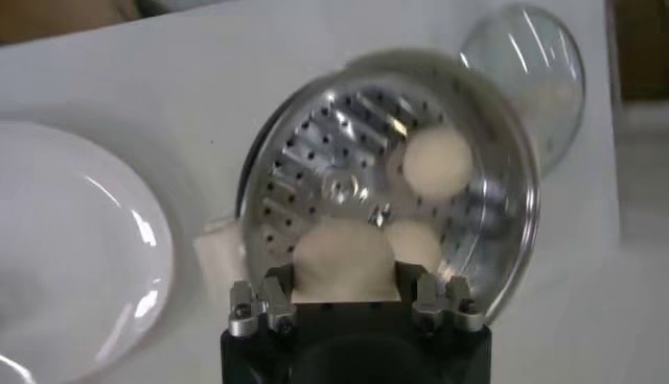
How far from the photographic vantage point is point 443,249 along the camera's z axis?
40.4cm

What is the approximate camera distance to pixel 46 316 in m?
0.421

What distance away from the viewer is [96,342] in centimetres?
43.8

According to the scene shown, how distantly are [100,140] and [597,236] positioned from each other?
0.886m

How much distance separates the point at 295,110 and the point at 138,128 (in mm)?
227

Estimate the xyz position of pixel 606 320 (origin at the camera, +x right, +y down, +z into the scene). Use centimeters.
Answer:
(58.7, 26.7, 74.2)

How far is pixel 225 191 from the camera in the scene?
1.531 feet

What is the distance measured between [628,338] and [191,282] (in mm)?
929

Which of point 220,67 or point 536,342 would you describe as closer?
point 220,67

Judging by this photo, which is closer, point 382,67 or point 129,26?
point 382,67

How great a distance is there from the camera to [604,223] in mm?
707

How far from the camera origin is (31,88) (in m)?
0.383

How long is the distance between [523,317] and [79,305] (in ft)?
2.381

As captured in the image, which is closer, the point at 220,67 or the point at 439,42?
the point at 220,67

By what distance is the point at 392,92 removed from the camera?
1.158 feet

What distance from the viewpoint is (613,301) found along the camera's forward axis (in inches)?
29.13

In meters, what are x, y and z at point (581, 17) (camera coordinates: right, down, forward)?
(0.427, -0.316, 0.595)

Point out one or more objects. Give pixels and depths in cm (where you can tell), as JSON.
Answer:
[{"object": "steamer", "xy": [502, 188], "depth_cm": 38.3}, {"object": "held bun", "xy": [344, 264]}]
